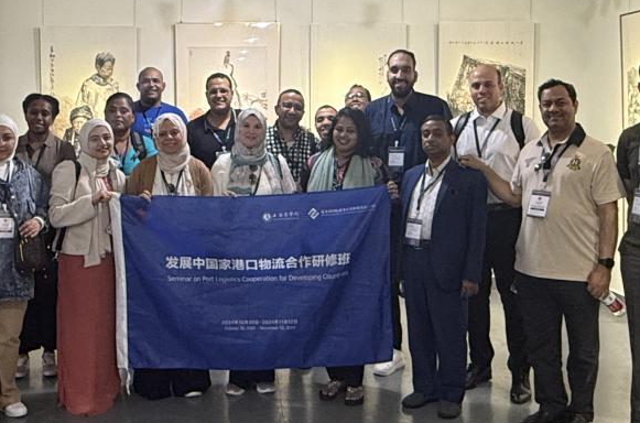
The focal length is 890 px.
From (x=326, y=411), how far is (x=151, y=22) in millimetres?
4951

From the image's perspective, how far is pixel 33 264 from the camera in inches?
171

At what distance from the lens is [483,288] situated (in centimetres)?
507

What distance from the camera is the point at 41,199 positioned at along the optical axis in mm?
4488

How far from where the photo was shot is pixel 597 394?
5207mm

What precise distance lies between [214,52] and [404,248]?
436 centimetres

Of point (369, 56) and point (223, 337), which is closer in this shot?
point (223, 337)

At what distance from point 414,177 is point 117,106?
1.87m

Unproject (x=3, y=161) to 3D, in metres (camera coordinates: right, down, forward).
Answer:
(-1.57, -0.25, 4.29)

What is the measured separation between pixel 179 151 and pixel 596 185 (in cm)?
207

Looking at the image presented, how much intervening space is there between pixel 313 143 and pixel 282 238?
975 millimetres

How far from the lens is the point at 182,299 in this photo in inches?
183

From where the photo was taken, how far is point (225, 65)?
27.9 feet

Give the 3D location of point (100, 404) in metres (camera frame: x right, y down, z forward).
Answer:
(-1.17, 1.03, 4.67)

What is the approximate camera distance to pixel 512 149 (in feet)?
16.5

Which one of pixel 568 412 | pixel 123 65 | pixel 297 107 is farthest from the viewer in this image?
pixel 123 65

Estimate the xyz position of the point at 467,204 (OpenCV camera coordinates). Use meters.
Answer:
(0.73, -0.04, 4.52)

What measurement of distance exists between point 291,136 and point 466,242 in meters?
1.40

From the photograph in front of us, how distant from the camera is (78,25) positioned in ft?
27.4

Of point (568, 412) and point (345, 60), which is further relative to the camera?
point (345, 60)

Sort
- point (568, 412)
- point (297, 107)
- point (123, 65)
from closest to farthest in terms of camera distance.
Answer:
point (568, 412) < point (297, 107) < point (123, 65)

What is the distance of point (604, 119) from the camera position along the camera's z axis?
336 inches

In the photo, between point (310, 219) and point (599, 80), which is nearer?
point (310, 219)
